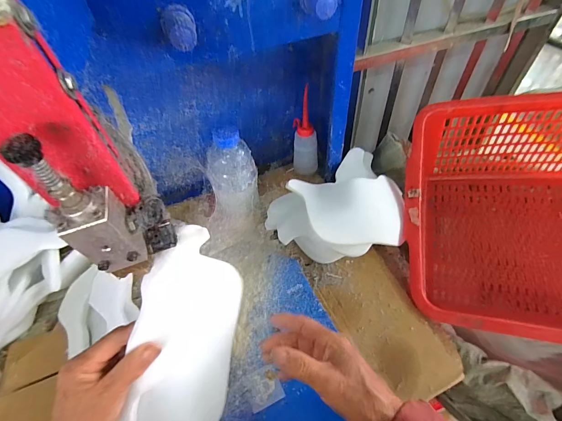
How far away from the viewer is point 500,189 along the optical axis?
0.700 metres

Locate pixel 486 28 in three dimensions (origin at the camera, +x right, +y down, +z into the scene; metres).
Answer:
(0.416, -0.370, 0.608)

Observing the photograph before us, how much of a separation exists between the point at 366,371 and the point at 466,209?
0.562 m

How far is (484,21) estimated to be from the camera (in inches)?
24.59

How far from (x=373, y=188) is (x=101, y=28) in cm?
44.1

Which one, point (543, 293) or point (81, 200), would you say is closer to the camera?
point (81, 200)

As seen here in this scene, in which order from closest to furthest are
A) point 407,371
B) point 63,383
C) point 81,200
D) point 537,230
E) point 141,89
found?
point 81,200
point 63,383
point 407,371
point 141,89
point 537,230

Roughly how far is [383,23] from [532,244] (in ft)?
1.805

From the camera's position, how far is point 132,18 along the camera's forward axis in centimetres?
31.9

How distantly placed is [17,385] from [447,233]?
835 mm

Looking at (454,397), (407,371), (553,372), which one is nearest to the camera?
(407,371)

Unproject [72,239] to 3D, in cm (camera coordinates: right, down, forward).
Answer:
(-14.8, 2.0, 21.3)

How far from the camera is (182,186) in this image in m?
0.643

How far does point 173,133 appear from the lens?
0.548 metres

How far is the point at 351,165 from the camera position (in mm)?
604

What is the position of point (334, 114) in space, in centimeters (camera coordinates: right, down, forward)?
(9.0, -16.1, 50.3)

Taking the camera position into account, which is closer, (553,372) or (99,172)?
(99,172)

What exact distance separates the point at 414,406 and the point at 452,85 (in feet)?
2.548

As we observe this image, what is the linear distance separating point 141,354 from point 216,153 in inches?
12.38

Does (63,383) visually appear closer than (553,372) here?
Yes

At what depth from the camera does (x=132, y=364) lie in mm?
288

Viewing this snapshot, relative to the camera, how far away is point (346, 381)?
289 mm

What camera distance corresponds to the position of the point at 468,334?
2.150 ft
